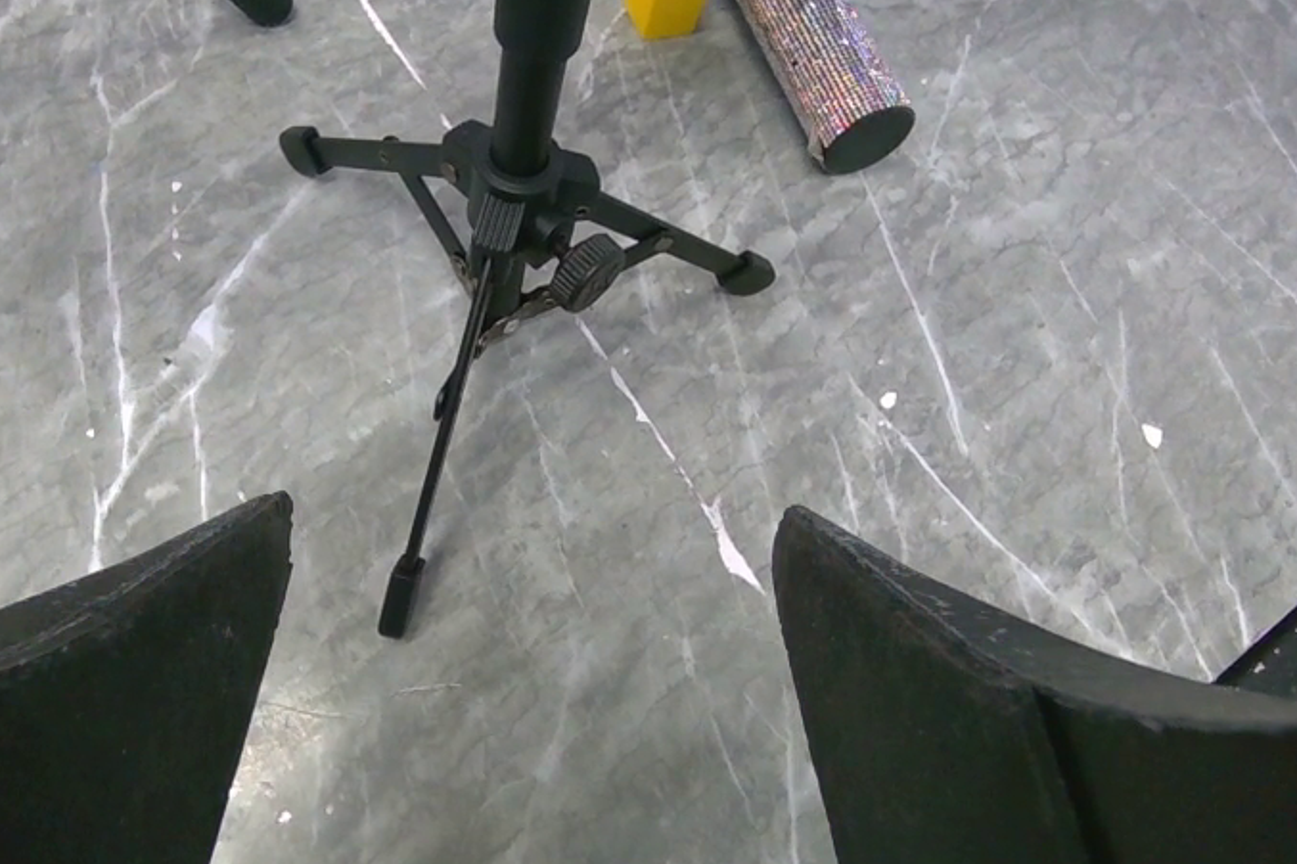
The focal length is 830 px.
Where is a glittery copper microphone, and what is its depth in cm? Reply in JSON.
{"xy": [840, 87], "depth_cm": 32.0}
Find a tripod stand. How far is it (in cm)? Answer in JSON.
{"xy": [529, 184], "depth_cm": 20.5}
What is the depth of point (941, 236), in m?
0.335
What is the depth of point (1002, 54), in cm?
39.1
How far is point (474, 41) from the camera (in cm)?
34.1
